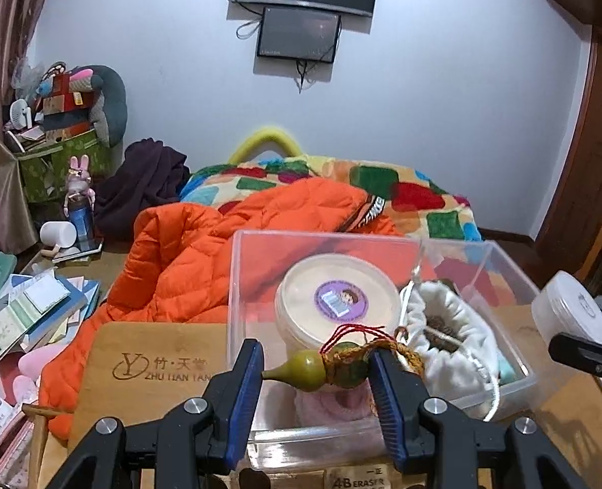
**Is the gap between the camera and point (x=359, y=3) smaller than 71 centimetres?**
no

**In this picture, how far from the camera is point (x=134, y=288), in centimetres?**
39.0 centimetres

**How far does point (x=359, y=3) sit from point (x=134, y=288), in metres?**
1.642 metres

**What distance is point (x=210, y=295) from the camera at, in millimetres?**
294 millimetres

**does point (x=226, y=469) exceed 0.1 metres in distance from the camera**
no

